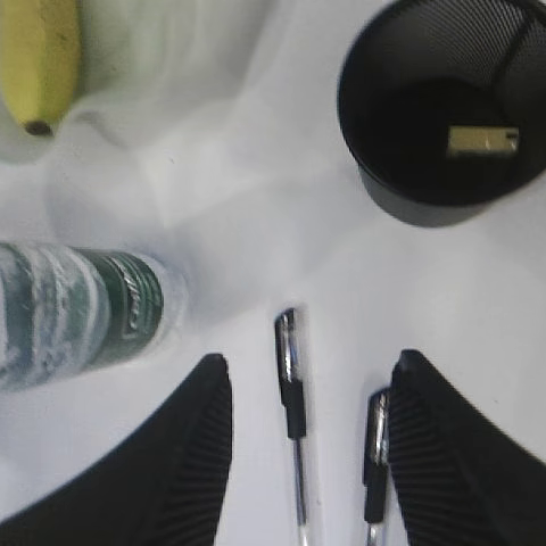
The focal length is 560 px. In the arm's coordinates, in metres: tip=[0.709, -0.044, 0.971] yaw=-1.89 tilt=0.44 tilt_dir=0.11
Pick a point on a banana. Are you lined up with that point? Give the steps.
Banana: at (40, 56)
Spot straight below the gripper: (363, 291)
Gap right in the image ~ -0.161 m
Gap up in the image ~ 0.121 m
Image right, in the arm's axes = (cos(yaw), sin(yaw)) = (cos(-1.89), sin(-1.89)) = (-0.314, -0.949)
Image up, in the arm's axes = (-sin(yaw), cos(yaw)) = (0.949, -0.314)
Move = gap right * image right + gap up * image up = -0.161 * (-0.314, -0.949) + 0.121 * (0.949, -0.314) = (0.165, 0.115) m
New position = tip + move = (0.709, -0.044) + (0.165, 0.115) = (0.874, 0.071) m
Distance to move = sqrt(0.165**2 + 0.115**2) = 0.201 m
Lined up (within 0.02 m)? 0.201 >= 0.02, so no
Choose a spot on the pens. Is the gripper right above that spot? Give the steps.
Pens: at (294, 394)
Spot straight below the gripper: (363, 291)
Gap right in the image ~ -0.035 m
Gap up in the image ~ -0.053 m
Image right, in the arm's axes = (cos(yaw), sin(yaw)) = (cos(-1.89), sin(-1.89)) = (-0.314, -0.949)
Image up, in the arm's axes = (-sin(yaw), cos(yaw)) = (0.949, -0.314)
Move = gap right * image right + gap up * image up = -0.035 * (-0.314, -0.949) + (-0.053) * (0.949, -0.314) = (-0.039, 0.050) m
New position = tip + move = (0.709, -0.044) + (-0.039, 0.050) = (0.670, 0.006) m
Distance to move = sqrt((-0.039)**2 + 0.050**2) = 0.063 m
Lined up (within 0.02 m)? 0.063 >= 0.02, so no
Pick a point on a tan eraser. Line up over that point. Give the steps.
Tan eraser: at (482, 140)
Spot straight below the gripper: (363, 291)
Gap right in the image ~ 0.057 m
Gap up in the image ~ 0.075 m
Image right, in the arm's axes = (cos(yaw), sin(yaw)) = (cos(-1.89), sin(-1.89)) = (-0.314, -0.949)
Image up, in the arm's axes = (-sin(yaw), cos(yaw)) = (0.949, -0.314)
Move = gap right * image right + gap up * image up = 0.057 * (-0.314, -0.949) + 0.075 * (0.949, -0.314) = (0.053, -0.078) m
New position = tip + move = (0.709, -0.044) + (0.053, -0.078) = (0.762, -0.122) m
Distance to move = sqrt(0.053**2 + (-0.078)**2) = 0.094 m
Lined up before moving (within 0.02 m)? 0.094 >= 0.02, so no
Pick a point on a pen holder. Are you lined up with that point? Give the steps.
Pen holder: at (458, 108)
Spot straight below the gripper: (363, 291)
Gap right in the image ~ 0.048 m
Gap up in the image ~ 0.094 m
Image right, in the arm's axes = (cos(yaw), sin(yaw)) = (cos(-1.89), sin(-1.89)) = (-0.314, -0.949)
Image up, in the arm's axes = (-sin(yaw), cos(yaw)) = (0.949, -0.314)
Move = gap right * image right + gap up * image up = 0.048 * (-0.314, -0.949) + 0.094 * (0.949, -0.314) = (0.074, -0.075) m
New position = tip + move = (0.709, -0.044) + (0.074, -0.075) = (0.783, -0.119) m
Distance to move = sqrt(0.074**2 + (-0.075)**2) = 0.105 m
Lined up (within 0.02 m)? 0.105 >= 0.02, so no
